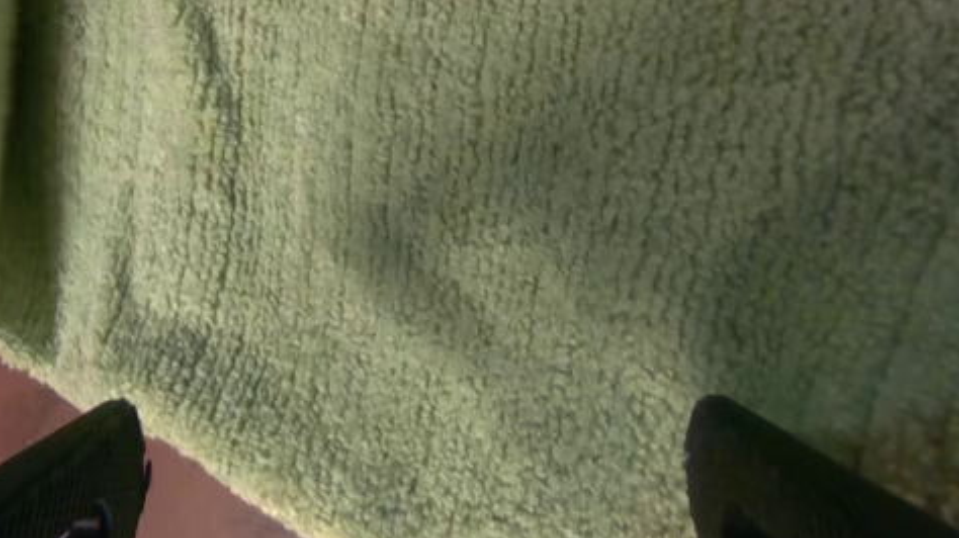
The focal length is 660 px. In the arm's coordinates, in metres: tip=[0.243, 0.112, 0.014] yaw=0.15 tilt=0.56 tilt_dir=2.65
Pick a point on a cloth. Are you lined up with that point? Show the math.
Cloth: pixel (431, 154)
Where the gripper would land: (455, 405)
Gap right in the image ≈ -0.005 m
Gap up in the image ≈ 0.043 m
Image right, in the arm's axes = (cos(yaw), sin(yaw)) = (cos(0.15), sin(0.15)) = (0.989, 0.149)
Image up, in the arm's axes = (-sin(yaw), cos(yaw)) = (-0.149, 0.989)
Move = gap right × image right + gap up × image up = -0.005 × (0.989, 0.149) + 0.043 × (-0.149, 0.989) = (-0.011, 0.042) m
Target = tip + move = (0.243, 0.112) + (-0.011, 0.042) = (0.232, 0.154) m
Distance to move = √((-0.011)² + 0.042²) = 0.043 m
Lined up (within 0.02 m)? 0.043 ≥ 0.02, so no
